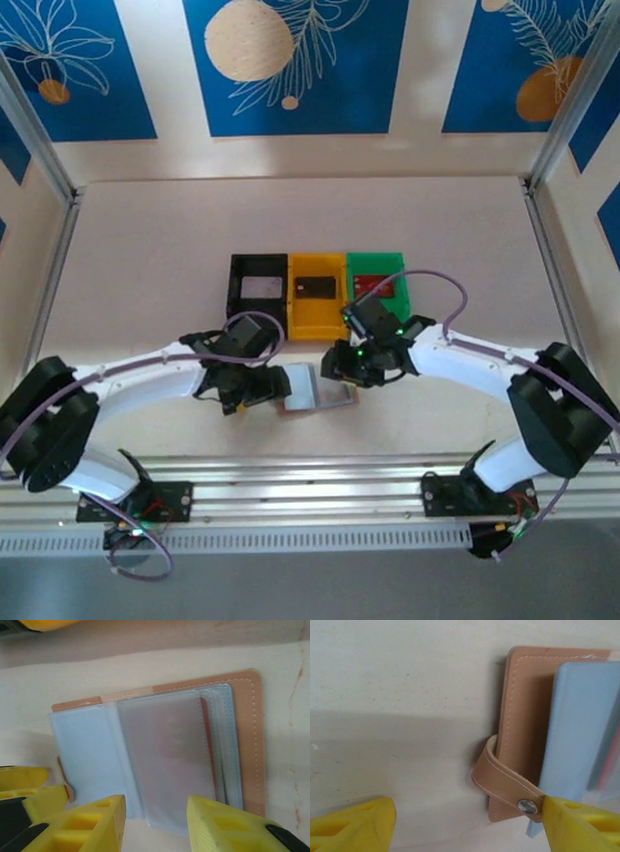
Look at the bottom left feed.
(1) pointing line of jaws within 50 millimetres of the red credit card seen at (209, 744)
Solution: Yep
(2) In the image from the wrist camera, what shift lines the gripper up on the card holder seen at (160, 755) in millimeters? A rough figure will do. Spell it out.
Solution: Right two millimetres, up four millimetres
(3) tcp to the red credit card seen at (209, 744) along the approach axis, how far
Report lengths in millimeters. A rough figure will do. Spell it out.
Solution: Twenty-seven millimetres
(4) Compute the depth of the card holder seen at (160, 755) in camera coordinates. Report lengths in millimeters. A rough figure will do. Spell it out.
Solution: One hundred twenty-six millimetres
